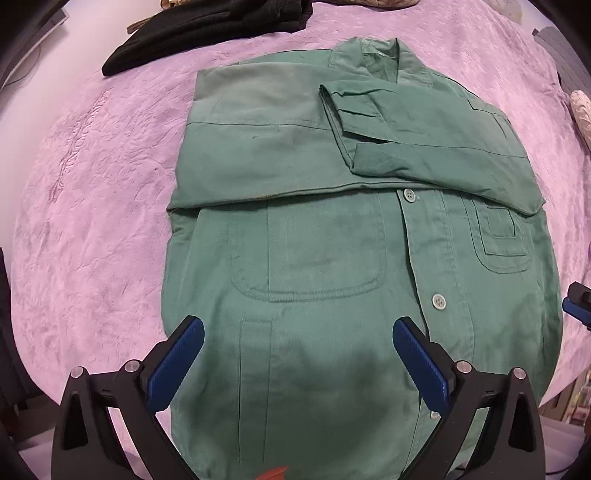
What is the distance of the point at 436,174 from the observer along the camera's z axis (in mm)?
204

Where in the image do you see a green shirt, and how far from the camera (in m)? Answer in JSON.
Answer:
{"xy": [314, 236], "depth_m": 0.198}

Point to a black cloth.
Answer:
[207,29]

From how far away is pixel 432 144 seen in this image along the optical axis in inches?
8.53

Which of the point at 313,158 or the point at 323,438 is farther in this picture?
the point at 313,158

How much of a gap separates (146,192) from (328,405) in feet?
0.93

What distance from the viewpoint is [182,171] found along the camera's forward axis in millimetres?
189

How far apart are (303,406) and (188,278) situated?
14.2 cm

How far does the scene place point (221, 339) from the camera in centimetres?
16.5

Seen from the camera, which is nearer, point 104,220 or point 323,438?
point 323,438

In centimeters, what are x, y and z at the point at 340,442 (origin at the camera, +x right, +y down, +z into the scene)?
(3.7, 16.2, 14.0)

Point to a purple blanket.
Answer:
(92, 221)

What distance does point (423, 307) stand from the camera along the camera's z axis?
0.17 m

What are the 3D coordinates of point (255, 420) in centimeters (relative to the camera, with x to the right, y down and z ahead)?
(-3.5, 14.1, 14.8)

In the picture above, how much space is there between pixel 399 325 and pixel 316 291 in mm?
85

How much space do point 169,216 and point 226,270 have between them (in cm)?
8.6

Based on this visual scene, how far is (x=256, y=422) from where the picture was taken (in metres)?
0.15

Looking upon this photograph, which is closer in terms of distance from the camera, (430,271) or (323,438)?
(323,438)

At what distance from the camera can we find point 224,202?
192 millimetres

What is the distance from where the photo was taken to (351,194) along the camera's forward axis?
0.21m

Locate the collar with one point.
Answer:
[376,55]
